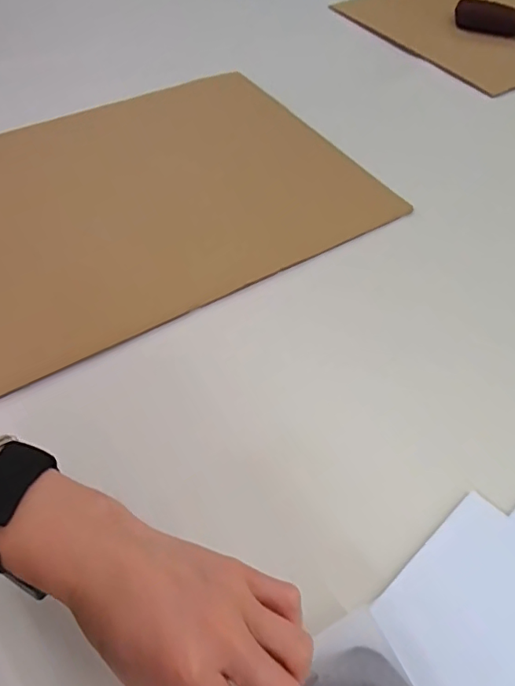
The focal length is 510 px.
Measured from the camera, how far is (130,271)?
824mm

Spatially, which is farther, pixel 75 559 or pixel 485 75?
pixel 485 75

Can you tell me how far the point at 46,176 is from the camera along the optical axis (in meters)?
0.69

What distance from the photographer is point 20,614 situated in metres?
0.31

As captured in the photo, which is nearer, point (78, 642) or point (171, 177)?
point (78, 642)

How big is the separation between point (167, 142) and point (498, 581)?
62.0 centimetres

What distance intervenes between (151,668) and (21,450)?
127mm

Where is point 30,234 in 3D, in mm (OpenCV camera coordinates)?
(-310, -148, 714)

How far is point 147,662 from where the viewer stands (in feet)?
0.74

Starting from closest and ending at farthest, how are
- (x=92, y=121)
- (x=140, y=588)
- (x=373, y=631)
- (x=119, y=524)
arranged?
(x=140, y=588), (x=119, y=524), (x=373, y=631), (x=92, y=121)

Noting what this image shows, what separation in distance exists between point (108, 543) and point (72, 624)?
100 millimetres

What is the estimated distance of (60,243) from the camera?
2.455ft

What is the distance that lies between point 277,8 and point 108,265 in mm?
579

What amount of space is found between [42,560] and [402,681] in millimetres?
201

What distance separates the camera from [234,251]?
32.29 inches

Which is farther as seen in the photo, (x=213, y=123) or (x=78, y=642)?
(x=213, y=123)

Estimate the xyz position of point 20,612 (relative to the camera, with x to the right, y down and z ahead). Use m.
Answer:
(-0.144, 0.164, 0.312)

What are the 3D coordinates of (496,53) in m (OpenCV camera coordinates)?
(0.366, -0.442, 0.780)

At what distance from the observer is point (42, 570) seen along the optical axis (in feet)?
0.81

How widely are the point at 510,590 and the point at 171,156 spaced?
0.63 meters

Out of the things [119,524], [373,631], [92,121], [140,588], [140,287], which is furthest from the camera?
[140,287]

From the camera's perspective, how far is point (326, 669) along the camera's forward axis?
10.72 inches

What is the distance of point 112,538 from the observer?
10.05 inches
